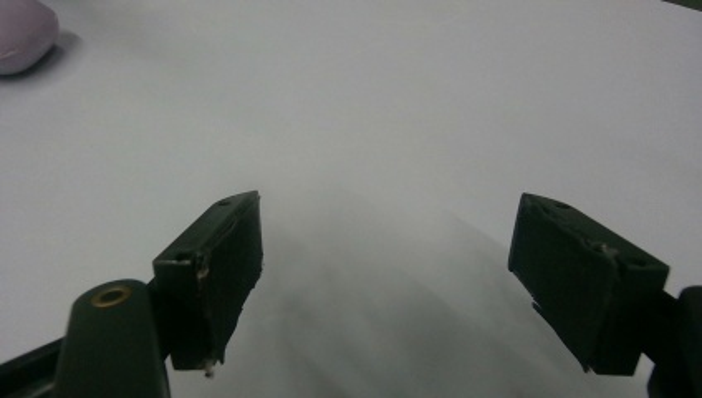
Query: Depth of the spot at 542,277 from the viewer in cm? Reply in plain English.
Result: The spot at 542,277 lies at roughly 8.4 cm from the camera.
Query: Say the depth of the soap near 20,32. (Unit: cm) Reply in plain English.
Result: The camera is separated from the soap near 20,32 by 17.0 cm.
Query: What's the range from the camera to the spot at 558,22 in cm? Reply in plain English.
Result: The depth of the spot at 558,22 is 27.3 cm.
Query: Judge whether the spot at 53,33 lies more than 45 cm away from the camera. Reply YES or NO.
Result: NO
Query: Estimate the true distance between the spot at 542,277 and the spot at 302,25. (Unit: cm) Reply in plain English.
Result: The 3D distance between the spot at 542,277 and the spot at 302,25 comes to 21.9 cm.
